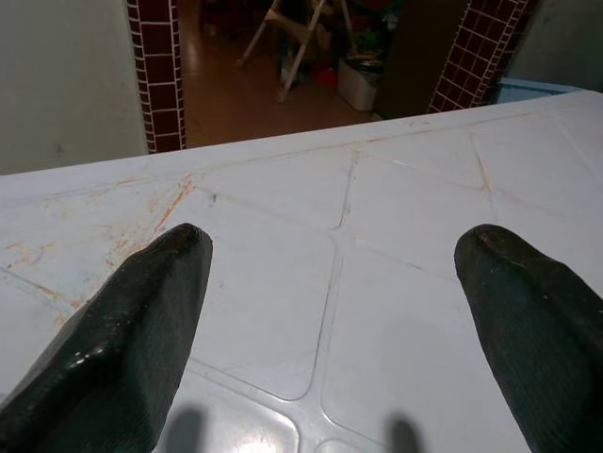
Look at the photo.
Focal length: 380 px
Q1. Is the spot at (224, 146) farther from the camera than the spot at (295, 273)? (yes/no)
A1. yes

Q2. What is the depth value of the spot at (146, 335) in centimeters?
A2. 6.3

Q3. From the camera, how far is the spot at (128, 210) in centimeters?
A3. 22.9

Q4. Who is nearer to the camera, the spot at (541, 169) or the spot at (400, 224)?
A4. spot at (400, 224)

Q5. How much distance lies between the spot at (583, 301) and the spot at (224, 146), point to point in centimeters?
A5. 26.4

